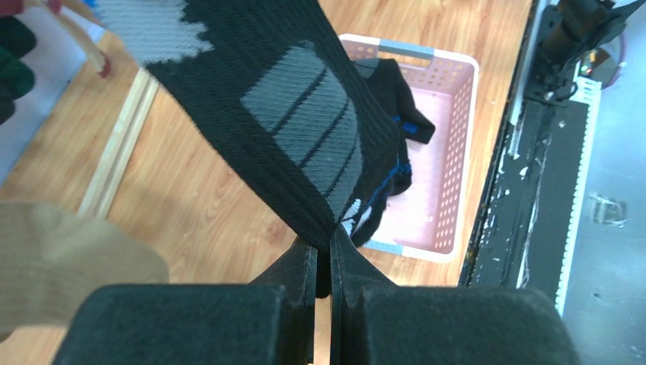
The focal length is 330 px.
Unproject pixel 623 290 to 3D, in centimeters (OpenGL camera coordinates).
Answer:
(41.4, -14.6, -45.6)

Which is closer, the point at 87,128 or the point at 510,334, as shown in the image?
the point at 510,334

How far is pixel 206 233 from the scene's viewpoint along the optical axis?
0.487 m

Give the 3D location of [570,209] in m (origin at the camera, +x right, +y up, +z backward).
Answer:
(0.362, -0.035, -0.487)

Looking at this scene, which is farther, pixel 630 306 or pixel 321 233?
pixel 630 306

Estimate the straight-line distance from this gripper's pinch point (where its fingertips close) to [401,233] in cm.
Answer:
35.2

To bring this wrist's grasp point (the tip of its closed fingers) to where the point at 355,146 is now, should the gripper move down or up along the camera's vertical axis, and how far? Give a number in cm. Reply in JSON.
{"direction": "up", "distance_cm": 3.4}

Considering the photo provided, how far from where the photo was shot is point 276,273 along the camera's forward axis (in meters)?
0.086

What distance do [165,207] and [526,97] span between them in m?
0.604

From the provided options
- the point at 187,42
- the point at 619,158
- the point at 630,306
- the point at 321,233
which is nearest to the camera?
the point at 187,42

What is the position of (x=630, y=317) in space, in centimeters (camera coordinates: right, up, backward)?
(41.3, -18.1, -44.6)

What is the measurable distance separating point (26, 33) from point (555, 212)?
32.47 inches

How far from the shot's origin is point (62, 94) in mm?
553

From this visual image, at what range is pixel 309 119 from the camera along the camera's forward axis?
0.113 metres

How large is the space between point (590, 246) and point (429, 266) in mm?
238

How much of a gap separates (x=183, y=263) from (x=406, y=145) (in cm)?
37.3

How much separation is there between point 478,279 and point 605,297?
0.175 meters

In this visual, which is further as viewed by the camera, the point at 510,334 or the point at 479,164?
the point at 479,164

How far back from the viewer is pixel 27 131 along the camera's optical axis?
52.6 centimetres

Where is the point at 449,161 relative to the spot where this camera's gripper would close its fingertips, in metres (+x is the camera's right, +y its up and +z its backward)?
(0.176, 0.054, -0.326)

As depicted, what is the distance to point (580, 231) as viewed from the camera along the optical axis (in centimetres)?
47.9

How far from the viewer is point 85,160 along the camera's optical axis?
1.709ft

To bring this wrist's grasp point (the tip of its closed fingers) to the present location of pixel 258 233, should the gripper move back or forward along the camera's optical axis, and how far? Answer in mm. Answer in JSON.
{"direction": "forward", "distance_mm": 337}

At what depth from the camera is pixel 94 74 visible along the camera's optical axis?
563 millimetres

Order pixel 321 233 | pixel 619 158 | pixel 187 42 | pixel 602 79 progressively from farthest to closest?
pixel 602 79
pixel 619 158
pixel 321 233
pixel 187 42

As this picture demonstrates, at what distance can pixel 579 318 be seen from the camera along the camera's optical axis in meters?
0.447
